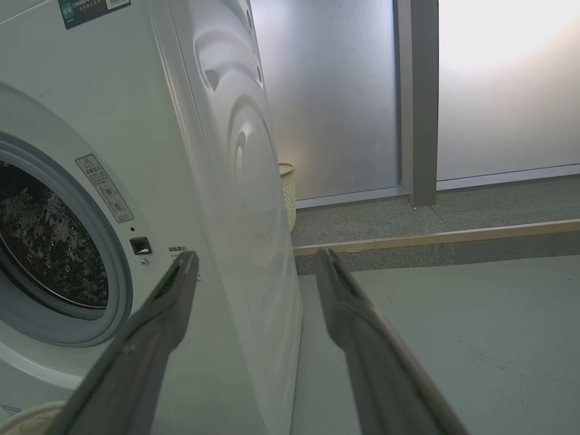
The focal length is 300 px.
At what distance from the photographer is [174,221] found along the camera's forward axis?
0.293 m

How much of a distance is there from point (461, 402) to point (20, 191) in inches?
34.86

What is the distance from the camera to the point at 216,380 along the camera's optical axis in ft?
1.258

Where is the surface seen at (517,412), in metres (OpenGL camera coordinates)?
(0.415, -0.356, -0.566)

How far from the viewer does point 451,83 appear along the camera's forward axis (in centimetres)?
107.6

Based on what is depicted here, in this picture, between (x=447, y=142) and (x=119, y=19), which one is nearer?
(x=119, y=19)

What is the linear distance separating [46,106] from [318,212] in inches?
41.53

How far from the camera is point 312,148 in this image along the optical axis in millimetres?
1248

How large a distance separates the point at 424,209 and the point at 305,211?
44.3cm

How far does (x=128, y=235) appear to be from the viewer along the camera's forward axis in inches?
12.90

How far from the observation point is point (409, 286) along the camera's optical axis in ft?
3.086

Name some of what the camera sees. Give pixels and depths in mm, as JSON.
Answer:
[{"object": "grey upright post", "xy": [417, 103], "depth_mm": 1026}]

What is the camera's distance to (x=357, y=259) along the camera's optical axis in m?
1.030

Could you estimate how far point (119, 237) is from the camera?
33.0cm

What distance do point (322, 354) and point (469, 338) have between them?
34.6 centimetres

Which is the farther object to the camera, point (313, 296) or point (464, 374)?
point (313, 296)

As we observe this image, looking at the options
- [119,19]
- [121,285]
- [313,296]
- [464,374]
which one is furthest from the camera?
[313,296]

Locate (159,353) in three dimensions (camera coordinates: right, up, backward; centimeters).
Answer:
(-3.3, -3.4, -7.1)
